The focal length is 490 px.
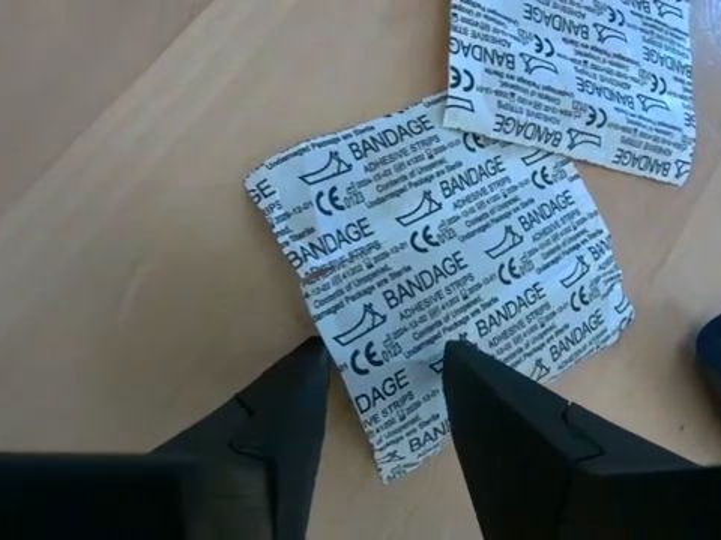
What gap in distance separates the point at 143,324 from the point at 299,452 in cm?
3.9

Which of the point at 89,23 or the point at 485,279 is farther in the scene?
the point at 485,279

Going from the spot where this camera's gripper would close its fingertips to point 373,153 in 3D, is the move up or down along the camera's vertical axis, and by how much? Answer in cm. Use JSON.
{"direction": "up", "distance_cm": 4.6}

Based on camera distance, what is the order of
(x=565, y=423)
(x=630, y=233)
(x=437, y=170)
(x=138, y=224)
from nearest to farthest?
(x=565, y=423) < (x=138, y=224) < (x=437, y=170) < (x=630, y=233)

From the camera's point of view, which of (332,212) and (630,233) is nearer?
(332,212)

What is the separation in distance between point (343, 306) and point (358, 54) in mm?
55

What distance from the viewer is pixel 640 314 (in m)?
0.136

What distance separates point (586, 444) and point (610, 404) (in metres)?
0.081

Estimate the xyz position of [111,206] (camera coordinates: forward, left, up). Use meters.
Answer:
(0.087, 0.046, 0.012)

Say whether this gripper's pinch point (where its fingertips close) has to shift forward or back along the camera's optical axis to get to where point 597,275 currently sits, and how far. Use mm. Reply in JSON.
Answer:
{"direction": "forward", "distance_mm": 19}

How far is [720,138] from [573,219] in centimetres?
6.4

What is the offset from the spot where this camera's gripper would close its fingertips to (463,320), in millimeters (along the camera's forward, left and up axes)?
(3, -18, 9)

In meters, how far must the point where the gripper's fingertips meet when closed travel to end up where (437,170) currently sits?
0.045

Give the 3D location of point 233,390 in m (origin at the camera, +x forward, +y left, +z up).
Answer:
(0.095, 0.025, -0.024)

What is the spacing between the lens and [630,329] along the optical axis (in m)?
0.135

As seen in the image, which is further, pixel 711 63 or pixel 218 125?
pixel 711 63

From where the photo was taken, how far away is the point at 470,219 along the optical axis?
11.4cm

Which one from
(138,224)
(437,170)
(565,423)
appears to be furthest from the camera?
(437,170)

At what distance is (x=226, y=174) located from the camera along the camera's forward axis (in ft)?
0.312

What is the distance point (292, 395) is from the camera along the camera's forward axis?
0.075 metres

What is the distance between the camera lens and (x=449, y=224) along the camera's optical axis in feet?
0.368

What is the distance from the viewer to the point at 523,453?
0.070 metres

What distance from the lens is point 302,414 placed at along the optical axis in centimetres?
7.4

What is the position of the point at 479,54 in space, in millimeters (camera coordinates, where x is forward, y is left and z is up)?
(116, -28, 51)

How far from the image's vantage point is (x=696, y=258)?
145 mm
